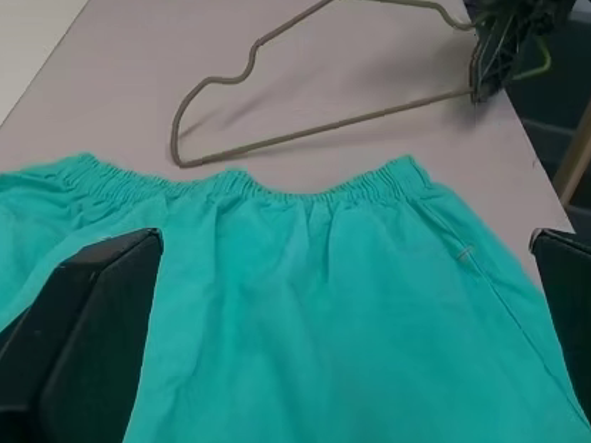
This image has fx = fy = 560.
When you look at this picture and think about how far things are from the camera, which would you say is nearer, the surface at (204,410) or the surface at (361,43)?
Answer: The surface at (204,410)
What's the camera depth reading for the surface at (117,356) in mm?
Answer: About 80 mm
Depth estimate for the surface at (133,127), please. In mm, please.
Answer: About 408 mm
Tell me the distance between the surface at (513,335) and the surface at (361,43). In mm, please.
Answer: About 331 mm
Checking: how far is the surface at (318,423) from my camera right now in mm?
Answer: About 239 mm
